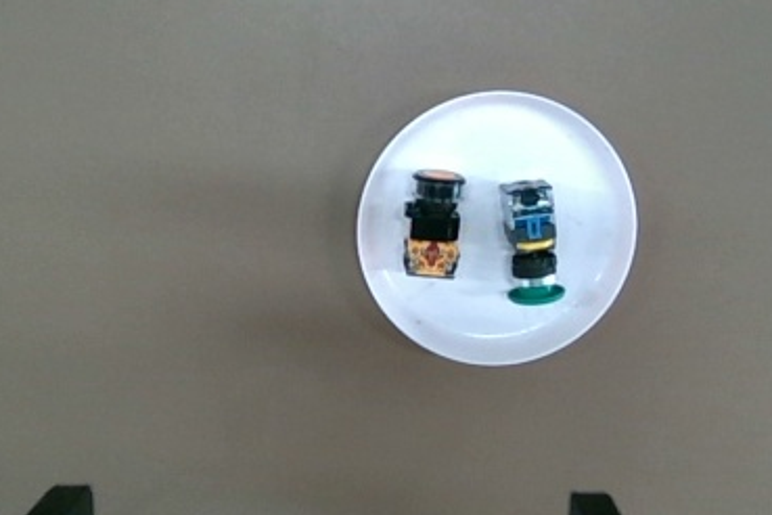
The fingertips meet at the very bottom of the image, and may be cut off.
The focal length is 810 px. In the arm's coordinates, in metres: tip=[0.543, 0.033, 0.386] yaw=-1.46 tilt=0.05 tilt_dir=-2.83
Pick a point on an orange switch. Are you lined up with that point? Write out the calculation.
Orange switch: at (434, 229)
Going straight down, the gripper lands at: (364, 213)
Offset right in the image ≈ 0.044 m
Offset up in the image ≈ -0.008 m
Image right, in the arm's axes = (cos(yaw), sin(yaw)) = (cos(-1.46), sin(-1.46)) = (0.111, -0.994)
Image up, in the arm's axes = (-sin(yaw), cos(yaw)) = (0.994, 0.111)
Move = offset right * image right + offset up * image up = 0.044 * (0.111, -0.994) + (-0.008) * (0.994, 0.111) = (-0.003, -0.045) m
Goal = tip + move = (0.543, 0.033) + (-0.003, -0.045) = (0.540, -0.012) m
Length of the move = sqrt((-0.003)^2 + (-0.045)^2) = 0.045 m
Lined up (within 0.02 m)? 0.045 >= 0.02, so no
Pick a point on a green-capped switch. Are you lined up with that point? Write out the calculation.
Green-capped switch: at (532, 245)
Going straight down, the gripper lands at: (364, 213)
Offset right in the image ≈ 0.107 m
Offset up in the image ≈ -0.019 m
Image right, in the arm's axes = (cos(yaw), sin(yaw)) = (cos(-1.46), sin(-1.46)) = (0.111, -0.994)
Image up, in the arm's axes = (-sin(yaw), cos(yaw)) = (0.994, 0.111)
Move = offset right * image right + offset up * image up = 0.107 * (0.111, -0.994) + (-0.019) * (0.994, 0.111) = (-0.007, -0.108) m
Goal = tip + move = (0.543, 0.033) + (-0.007, -0.108) = (0.536, -0.075) m
Length of the move = sqrt((-0.007)^2 + (-0.108)^2) = 0.108 m
Lined up (within 0.02 m)? 0.108 >= 0.02, so no
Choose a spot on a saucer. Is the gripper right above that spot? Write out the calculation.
Saucer: at (597, 160)
Going straight down, the gripper lands at: (364, 213)
Offset right in the image ≈ 0.154 m
Offset up in the image ≈ 0.032 m
Image right, in the arm's axes = (cos(yaw), sin(yaw)) = (cos(-1.46), sin(-1.46)) = (0.111, -0.994)
Image up, in the arm's axes = (-sin(yaw), cos(yaw)) = (0.994, 0.111)
Move = offset right * image right + offset up * image up = 0.154 * (0.111, -0.994) + 0.032 * (0.994, 0.111) = (0.049, -0.150) m
Goal = tip + move = (0.543, 0.033) + (0.049, -0.150) = (0.592, -0.117) m
Length of the move = sqrt(0.049^2 + (-0.150)^2) = 0.158 m
Lined up (within 0.02 m)? 0.158 >= 0.02, so no
